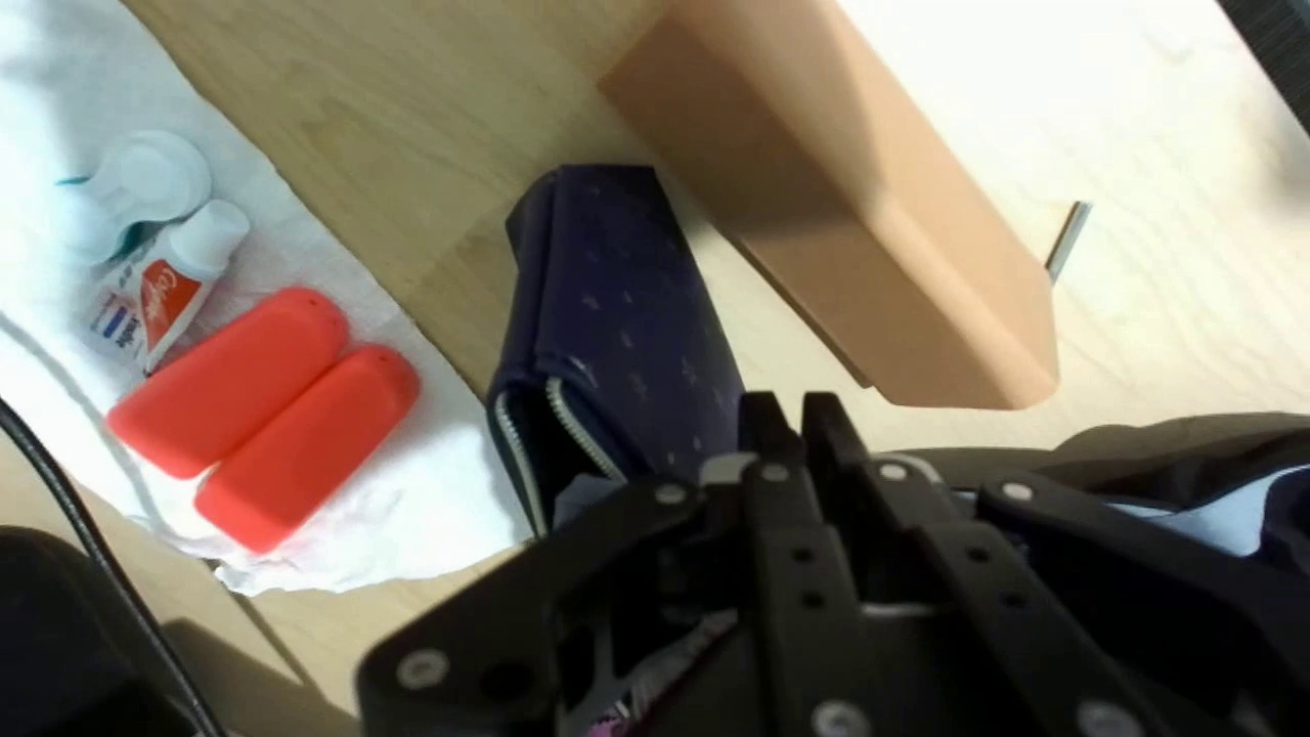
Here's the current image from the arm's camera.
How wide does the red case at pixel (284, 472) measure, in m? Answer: 0.038
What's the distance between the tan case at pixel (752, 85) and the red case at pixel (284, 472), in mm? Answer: 245
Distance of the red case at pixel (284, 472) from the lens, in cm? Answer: 31.2
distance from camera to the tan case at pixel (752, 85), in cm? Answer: 19.3
